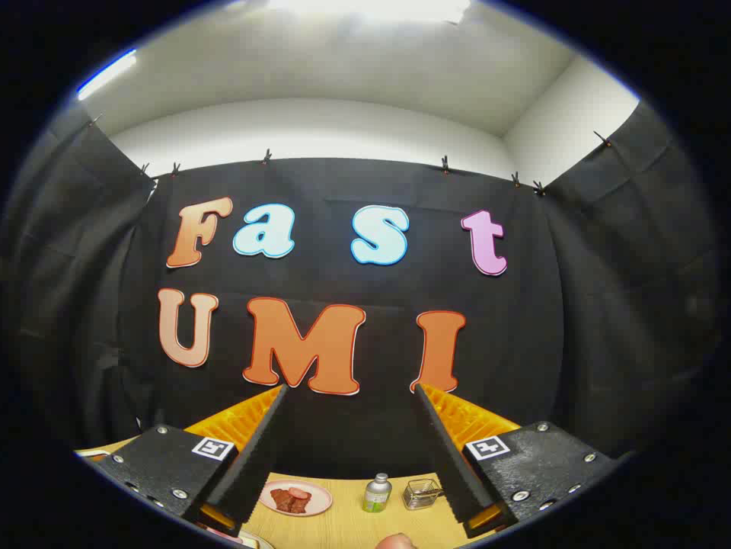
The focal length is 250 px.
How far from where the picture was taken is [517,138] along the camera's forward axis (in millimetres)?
1845

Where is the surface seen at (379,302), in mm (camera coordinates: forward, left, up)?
(737, -42, -94)

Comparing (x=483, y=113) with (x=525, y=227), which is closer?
(x=525, y=227)

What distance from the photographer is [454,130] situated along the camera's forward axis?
189.7 cm

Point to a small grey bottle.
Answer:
(377, 493)

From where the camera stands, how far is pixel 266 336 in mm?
682

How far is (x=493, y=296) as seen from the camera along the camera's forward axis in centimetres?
78.2

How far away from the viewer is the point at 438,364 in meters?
0.695

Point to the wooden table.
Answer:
[342, 521]

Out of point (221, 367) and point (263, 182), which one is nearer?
point (221, 367)

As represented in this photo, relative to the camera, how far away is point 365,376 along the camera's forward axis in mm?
667

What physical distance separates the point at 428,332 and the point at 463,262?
0.301m

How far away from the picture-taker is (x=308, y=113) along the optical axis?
164.3 cm

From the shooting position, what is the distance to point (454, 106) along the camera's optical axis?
1.787 metres

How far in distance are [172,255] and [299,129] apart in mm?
1477

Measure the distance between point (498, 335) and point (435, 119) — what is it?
7.483 ft

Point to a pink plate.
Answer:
(295, 497)

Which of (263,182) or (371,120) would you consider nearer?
(263,182)

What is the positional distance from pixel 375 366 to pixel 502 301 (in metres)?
0.507

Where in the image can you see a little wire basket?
(422, 493)

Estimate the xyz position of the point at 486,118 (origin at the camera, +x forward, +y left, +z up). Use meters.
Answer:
(1.859, -1.269, 1.859)
